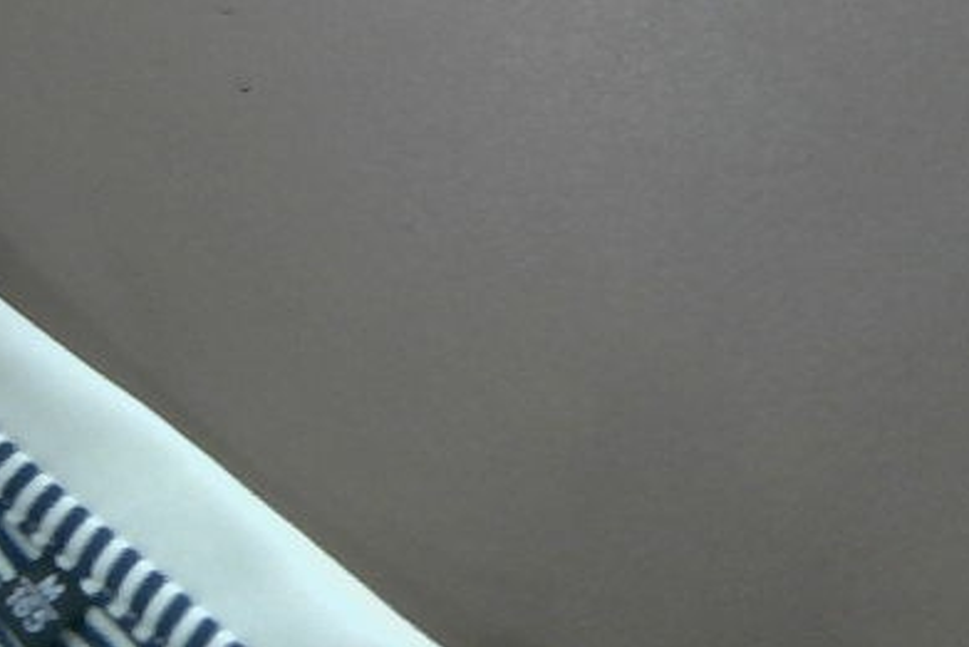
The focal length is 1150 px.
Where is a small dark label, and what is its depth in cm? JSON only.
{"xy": [43, 601], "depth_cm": 20.6}
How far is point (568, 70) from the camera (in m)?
0.239
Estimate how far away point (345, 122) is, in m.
0.246
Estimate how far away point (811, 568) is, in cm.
19.2
